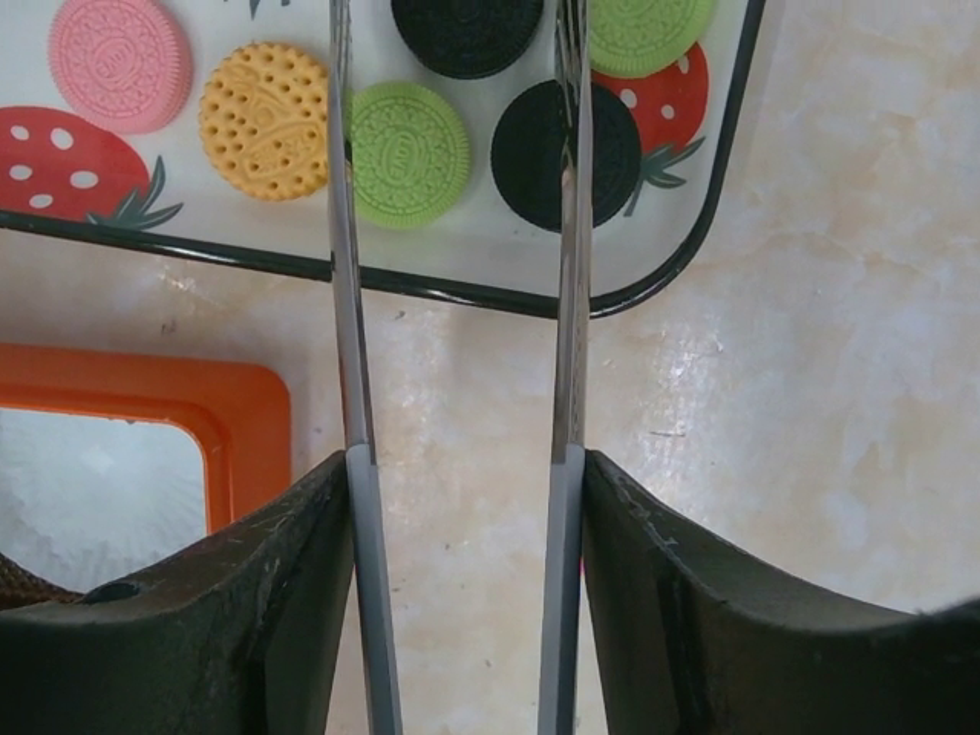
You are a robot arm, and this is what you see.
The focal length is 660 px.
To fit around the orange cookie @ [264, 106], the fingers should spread 4.1cm.
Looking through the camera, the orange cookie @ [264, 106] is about 20.9cm away.
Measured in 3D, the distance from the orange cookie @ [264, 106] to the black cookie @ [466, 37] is 6.7cm.
